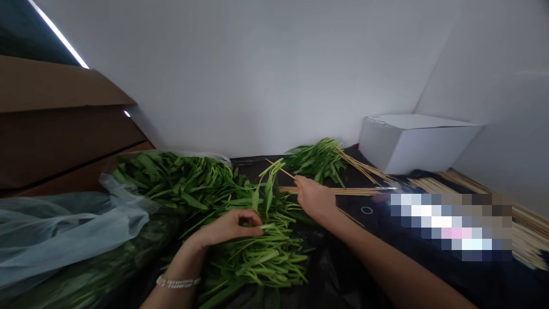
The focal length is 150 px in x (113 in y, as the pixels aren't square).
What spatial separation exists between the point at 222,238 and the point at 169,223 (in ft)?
0.61

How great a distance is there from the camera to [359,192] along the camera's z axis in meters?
0.42

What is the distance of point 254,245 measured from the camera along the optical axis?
11.35 inches

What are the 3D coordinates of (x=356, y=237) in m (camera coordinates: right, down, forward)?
(0.137, 0.184, 0.232)

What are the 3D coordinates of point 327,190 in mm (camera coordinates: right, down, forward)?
(110, 98, 291)

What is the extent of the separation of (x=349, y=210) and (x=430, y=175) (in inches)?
12.77

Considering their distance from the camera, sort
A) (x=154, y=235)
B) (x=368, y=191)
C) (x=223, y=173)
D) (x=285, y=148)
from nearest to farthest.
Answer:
(x=154, y=235)
(x=368, y=191)
(x=223, y=173)
(x=285, y=148)

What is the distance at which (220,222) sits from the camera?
276 mm

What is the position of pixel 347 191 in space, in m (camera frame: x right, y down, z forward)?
(0.219, 0.149, 0.426)

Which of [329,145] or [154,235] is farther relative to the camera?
[329,145]

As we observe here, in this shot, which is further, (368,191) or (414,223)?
(368,191)

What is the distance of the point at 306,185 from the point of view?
0.29m

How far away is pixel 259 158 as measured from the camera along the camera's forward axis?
28.56 inches

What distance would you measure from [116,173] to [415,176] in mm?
847

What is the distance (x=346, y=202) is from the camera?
1.260 ft

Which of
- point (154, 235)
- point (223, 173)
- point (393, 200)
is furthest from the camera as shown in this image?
point (223, 173)

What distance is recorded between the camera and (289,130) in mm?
755

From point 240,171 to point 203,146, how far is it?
310 mm

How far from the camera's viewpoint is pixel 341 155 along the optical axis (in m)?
0.57

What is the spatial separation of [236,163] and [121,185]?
40.7cm

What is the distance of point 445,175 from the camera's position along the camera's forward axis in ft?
1.42

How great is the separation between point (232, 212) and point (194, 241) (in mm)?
83
